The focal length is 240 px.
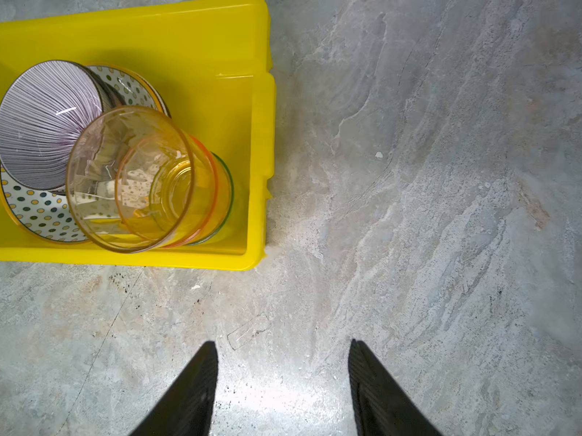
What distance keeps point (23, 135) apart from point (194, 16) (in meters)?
0.200

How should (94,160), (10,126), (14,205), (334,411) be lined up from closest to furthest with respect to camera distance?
(334,411), (94,160), (10,126), (14,205)

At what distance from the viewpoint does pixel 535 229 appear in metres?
0.279

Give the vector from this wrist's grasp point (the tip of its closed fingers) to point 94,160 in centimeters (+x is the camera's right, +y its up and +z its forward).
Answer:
(-12.6, 8.5, 6.2)

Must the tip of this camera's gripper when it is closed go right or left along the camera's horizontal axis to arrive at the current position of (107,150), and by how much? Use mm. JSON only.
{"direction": "left", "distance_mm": 120}

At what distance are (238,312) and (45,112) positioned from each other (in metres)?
0.285

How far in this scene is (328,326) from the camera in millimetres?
285

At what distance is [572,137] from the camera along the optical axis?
11.25 inches

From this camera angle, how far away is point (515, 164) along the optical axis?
28.8 cm

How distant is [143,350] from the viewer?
0.300 meters

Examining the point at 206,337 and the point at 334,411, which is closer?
the point at 334,411

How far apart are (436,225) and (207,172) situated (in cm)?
25.7

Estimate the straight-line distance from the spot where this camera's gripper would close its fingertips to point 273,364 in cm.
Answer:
22.1

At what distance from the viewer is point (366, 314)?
0.283 m

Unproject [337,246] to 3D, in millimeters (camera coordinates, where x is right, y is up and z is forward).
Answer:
(54, -32, 294)

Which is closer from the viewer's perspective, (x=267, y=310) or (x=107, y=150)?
(x=107, y=150)

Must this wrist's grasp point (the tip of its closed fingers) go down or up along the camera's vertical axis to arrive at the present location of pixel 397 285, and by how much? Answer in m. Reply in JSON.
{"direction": "down", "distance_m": 0.022}

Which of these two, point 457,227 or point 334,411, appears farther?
point 457,227

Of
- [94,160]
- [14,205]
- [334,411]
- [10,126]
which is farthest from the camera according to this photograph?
[14,205]

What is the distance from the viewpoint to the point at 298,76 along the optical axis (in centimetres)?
32.2

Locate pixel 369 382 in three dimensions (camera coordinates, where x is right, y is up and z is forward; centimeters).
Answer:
(2.2, -4.3, 7.1)

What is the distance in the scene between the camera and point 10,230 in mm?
299

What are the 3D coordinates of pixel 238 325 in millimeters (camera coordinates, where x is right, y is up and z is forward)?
(-64, -121, 294)

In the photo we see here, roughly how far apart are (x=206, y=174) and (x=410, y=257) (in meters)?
0.240

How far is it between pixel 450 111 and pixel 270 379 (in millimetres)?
364

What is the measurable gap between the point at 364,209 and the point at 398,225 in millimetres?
41

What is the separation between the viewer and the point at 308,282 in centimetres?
29.3
